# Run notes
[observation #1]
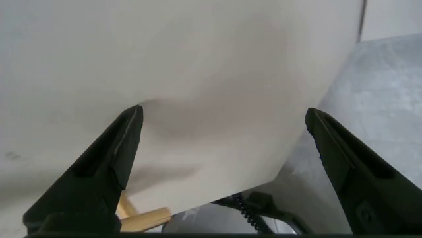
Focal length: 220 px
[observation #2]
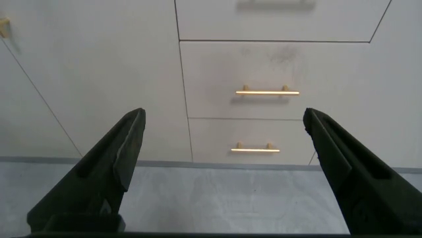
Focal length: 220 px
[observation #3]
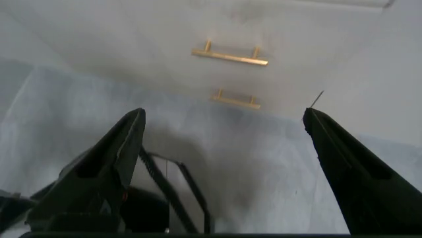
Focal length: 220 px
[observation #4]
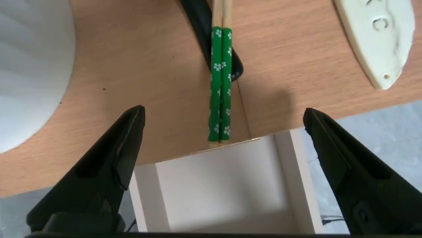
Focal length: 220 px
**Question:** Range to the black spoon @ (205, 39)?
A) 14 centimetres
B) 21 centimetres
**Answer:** A)

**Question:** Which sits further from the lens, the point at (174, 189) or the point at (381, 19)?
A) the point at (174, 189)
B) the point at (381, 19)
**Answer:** A)

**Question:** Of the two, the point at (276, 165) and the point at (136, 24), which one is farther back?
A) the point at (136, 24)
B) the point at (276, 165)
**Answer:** B)

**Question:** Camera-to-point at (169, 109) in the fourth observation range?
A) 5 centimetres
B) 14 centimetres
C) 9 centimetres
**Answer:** B)

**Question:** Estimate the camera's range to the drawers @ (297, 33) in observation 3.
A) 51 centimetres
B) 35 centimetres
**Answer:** B)

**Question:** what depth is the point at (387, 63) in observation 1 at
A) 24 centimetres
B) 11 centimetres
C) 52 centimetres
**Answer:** C)

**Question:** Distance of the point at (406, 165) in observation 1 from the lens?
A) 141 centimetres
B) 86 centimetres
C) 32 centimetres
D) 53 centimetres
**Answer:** D)

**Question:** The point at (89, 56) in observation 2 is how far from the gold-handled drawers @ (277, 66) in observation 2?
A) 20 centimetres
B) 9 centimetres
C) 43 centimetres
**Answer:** C)

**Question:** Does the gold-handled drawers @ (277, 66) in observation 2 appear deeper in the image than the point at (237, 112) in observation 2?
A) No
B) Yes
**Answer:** A)

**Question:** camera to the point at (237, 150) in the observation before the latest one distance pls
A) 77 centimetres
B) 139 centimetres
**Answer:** A)

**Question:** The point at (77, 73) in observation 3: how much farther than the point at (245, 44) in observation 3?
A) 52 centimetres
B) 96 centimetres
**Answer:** A)

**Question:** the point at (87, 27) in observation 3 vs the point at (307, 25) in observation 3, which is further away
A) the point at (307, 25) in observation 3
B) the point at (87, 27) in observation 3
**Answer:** B)

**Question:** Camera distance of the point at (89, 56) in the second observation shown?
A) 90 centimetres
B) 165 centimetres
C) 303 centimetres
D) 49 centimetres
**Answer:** D)

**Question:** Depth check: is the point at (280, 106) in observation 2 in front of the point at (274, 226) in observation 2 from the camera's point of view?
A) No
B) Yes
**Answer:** B)

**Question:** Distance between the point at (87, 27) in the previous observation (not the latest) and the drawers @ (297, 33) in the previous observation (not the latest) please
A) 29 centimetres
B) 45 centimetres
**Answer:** B)

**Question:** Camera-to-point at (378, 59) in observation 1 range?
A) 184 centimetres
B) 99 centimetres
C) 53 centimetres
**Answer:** C)

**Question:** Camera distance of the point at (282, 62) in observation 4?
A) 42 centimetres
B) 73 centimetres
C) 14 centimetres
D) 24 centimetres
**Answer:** C)

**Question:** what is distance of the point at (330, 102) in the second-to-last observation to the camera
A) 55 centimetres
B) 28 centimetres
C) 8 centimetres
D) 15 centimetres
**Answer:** A)

